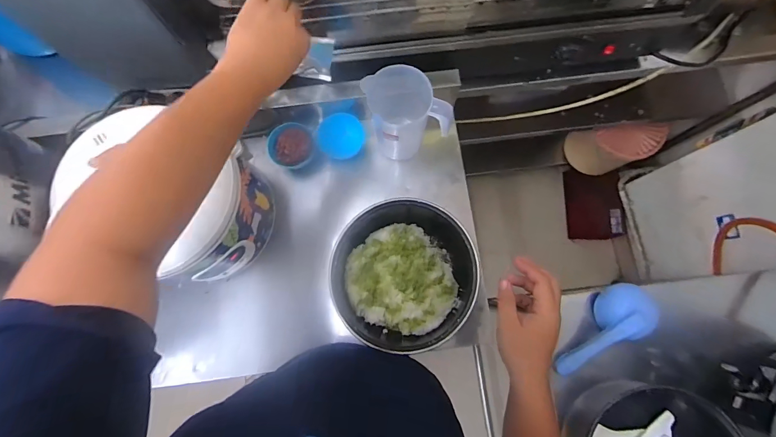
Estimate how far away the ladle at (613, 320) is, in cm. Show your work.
Edges: (554, 361), (658, 309)
Real size ~ 20.8 cm
Size in the image = sqrt((658 - 554)**2 + (361 - 309)**2) = 116 px
Focal length ~ 360 px
Distance from the camera = focal length * real size / size in the image = 360 * 20.8 / 116 = 64.6 cm
